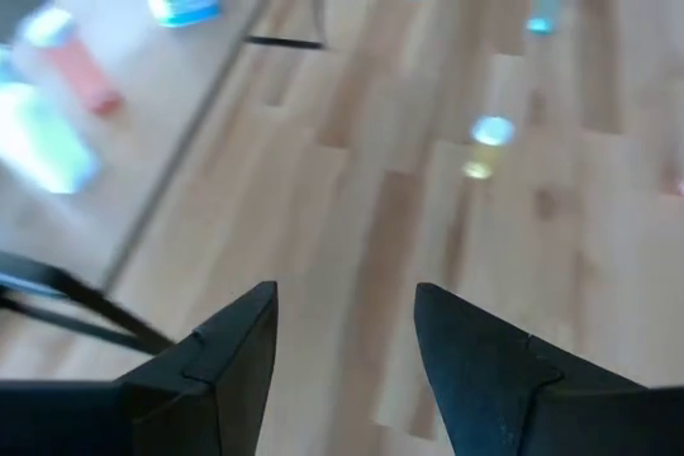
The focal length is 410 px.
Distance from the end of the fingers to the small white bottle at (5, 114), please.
Roughly 8.2 inches.
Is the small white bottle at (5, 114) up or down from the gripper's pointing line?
Up.
